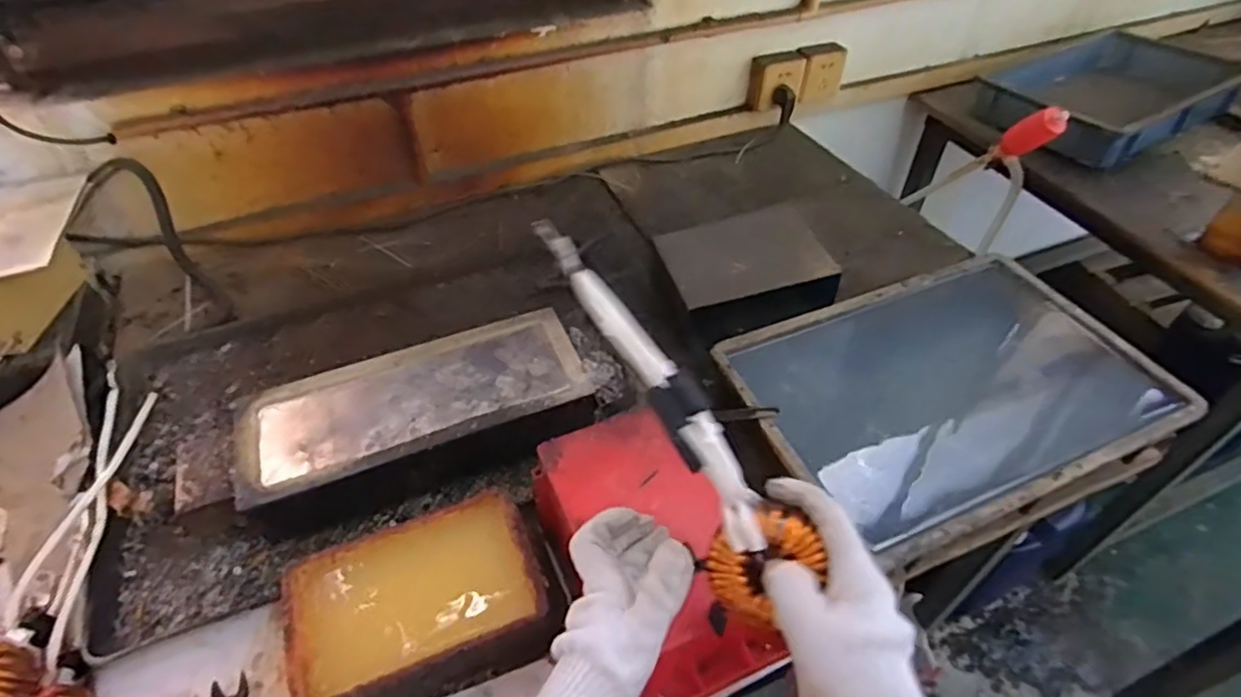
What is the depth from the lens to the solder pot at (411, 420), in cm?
67.7
